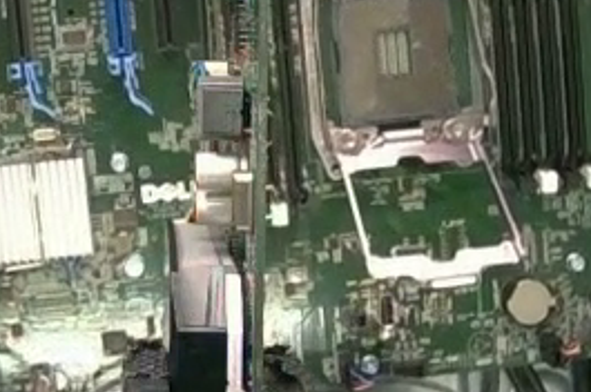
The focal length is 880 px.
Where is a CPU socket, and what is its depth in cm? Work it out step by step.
Pixel: (391, 23)
Endpoints: (311, 123), (491, 93)
Size in pixels = √((491 − 311)² + (123 − 93)²) = 182 px
Actual size ≈ 8.0 cm
Depth = focal length × actual size ÷ size in pixels = 880 × 8.0 ÷ 182 = 38.7 cm
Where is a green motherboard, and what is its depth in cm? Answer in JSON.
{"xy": [45, 18], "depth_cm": 37.1}
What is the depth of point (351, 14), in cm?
37.4
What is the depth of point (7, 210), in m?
0.366
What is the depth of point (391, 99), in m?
0.376
